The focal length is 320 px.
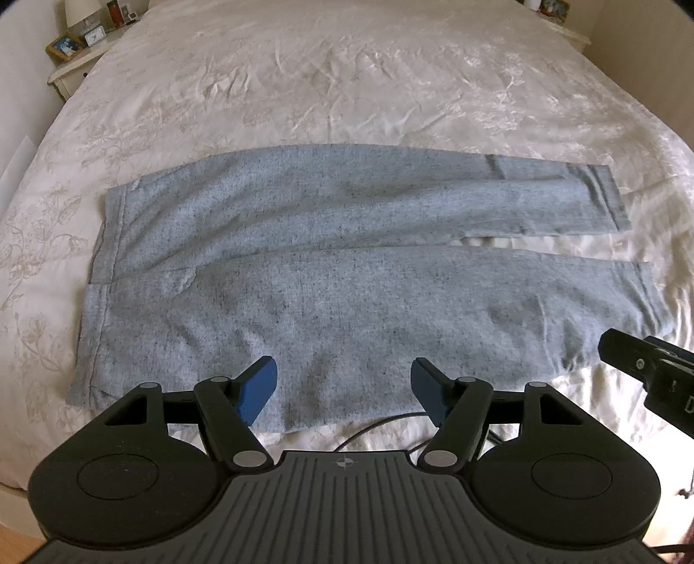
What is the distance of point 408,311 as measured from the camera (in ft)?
1.057

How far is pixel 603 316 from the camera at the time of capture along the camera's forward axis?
33.0 cm

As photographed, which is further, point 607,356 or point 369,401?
point 369,401

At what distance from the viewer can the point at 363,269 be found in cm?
33.6

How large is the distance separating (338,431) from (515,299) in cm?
24.8

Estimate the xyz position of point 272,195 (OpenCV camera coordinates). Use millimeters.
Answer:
(-88, -123, 389)

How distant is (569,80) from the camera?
0.555m

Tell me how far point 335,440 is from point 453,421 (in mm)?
226

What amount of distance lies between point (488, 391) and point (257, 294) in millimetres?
265

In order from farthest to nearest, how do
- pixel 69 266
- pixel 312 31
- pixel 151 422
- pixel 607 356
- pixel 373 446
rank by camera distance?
pixel 312 31, pixel 69 266, pixel 373 446, pixel 607 356, pixel 151 422

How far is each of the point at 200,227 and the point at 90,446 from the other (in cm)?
34.7

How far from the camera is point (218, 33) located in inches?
24.90

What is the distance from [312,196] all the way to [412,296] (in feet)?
0.577

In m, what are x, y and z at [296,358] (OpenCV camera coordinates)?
(-0.043, 0.061, 0.300)

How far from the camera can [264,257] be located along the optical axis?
13.16 inches

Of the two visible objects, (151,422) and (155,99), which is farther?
(155,99)

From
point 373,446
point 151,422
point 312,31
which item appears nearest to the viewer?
point 151,422

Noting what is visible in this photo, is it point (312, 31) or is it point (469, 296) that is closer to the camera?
point (469, 296)

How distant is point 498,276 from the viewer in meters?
0.346

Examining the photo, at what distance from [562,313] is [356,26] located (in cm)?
79.0

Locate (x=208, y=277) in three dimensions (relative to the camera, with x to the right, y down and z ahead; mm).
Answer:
(-143, -17, 326)

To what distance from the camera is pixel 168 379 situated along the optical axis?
0.910ft

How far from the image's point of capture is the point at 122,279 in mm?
326
